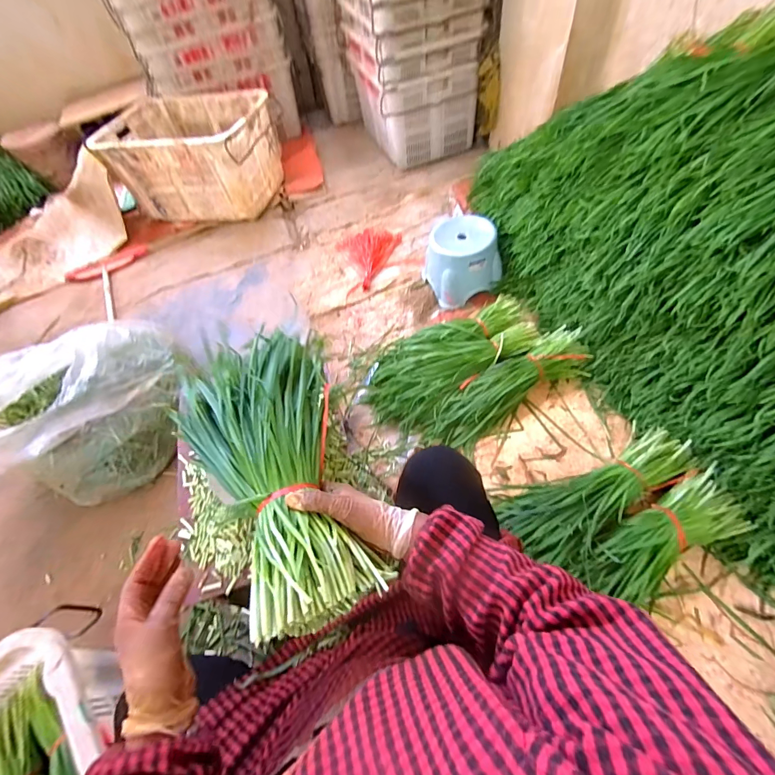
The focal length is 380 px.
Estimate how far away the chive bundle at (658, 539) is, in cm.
76.1
